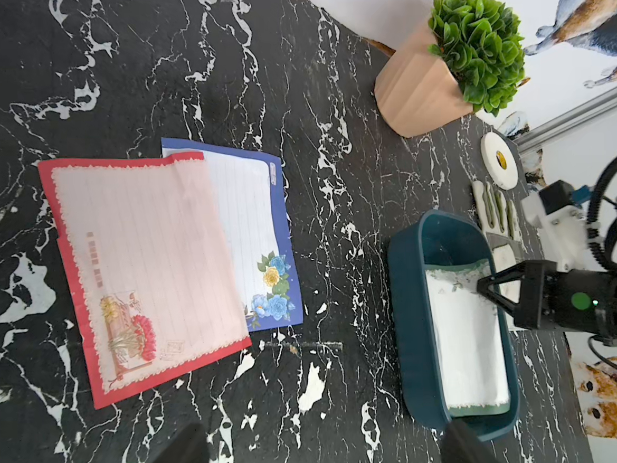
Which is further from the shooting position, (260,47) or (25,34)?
(260,47)

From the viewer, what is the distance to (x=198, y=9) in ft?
1.265

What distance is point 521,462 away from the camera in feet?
1.615

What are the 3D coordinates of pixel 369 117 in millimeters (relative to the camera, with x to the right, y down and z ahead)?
(90, -154, 513)

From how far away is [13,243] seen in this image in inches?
9.51

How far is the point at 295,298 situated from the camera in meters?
0.348

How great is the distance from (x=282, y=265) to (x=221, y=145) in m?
0.125

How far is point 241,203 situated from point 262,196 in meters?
0.026

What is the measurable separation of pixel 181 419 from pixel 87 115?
232 millimetres

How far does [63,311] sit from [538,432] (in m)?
0.658

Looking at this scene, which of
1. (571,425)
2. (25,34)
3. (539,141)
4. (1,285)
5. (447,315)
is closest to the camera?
(1,285)

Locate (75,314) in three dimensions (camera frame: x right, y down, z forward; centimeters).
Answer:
(-15.6, 5.3, 24.6)

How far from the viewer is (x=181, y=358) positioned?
0.270 meters

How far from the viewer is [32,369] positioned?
22.8cm

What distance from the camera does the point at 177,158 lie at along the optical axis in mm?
314

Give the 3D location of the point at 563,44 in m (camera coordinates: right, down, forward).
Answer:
(0.460, -0.316, 0.620)

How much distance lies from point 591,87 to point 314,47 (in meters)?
0.633

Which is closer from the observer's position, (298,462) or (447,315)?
(298,462)

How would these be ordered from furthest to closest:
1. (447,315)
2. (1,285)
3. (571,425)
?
(571,425)
(447,315)
(1,285)

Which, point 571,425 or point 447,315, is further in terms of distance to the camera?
point 571,425

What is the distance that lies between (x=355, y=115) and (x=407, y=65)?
90mm

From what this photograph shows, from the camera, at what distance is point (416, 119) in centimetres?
49.8

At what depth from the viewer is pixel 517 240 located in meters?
0.671
